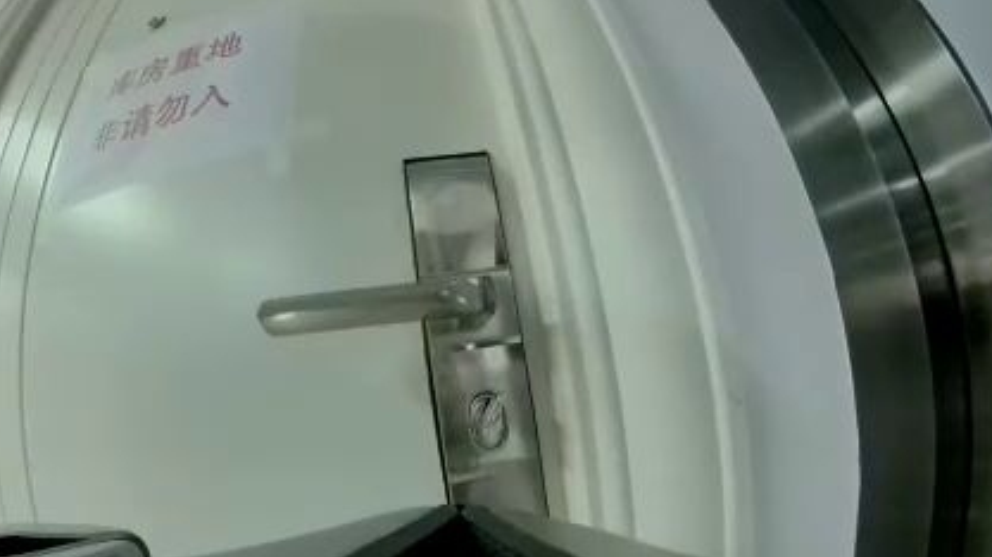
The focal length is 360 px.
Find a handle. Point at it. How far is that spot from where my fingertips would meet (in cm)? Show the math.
Where the fingertips would meet: pixel (439, 501), depth ≈ 10.7 cm
Handle: pixel (374, 305), depth ≈ 18.8 cm
Forward = object depth - fingertip depth = 18.8 - 10.7 = 8.1 cm
Right of the fingertips ≈ -3.9 cm
Down from the fingertips ≈ -6.8 cm
Total distance = √(forward² + right² + down²) = √(8.1² + (-3.9)² + (-6.8)²) = 11.3 cm
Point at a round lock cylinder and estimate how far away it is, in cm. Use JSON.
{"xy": [488, 417], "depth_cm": 24.1}
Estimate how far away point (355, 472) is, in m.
0.241
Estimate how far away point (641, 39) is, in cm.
24.9
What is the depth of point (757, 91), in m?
0.272
